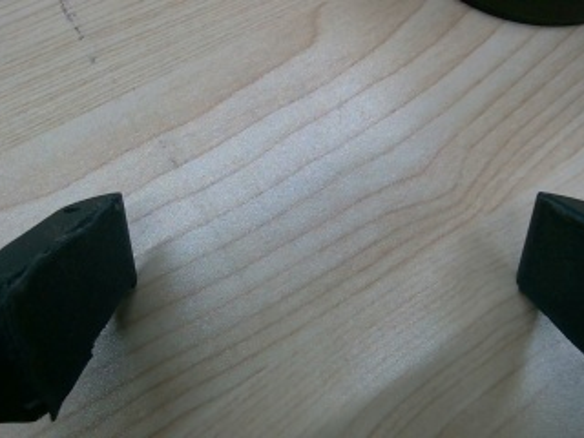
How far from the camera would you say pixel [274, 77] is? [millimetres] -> Pixel [274, 77] sits about 121 millimetres away.
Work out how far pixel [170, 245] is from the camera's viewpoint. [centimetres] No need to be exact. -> Looks like 10 centimetres.
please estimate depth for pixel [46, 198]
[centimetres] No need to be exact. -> 11 centimetres.
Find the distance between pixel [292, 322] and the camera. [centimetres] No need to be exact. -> 9 centimetres, roughly.
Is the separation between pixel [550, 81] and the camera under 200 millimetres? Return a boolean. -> true
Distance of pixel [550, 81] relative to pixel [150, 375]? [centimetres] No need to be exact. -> Roughly 14 centimetres.
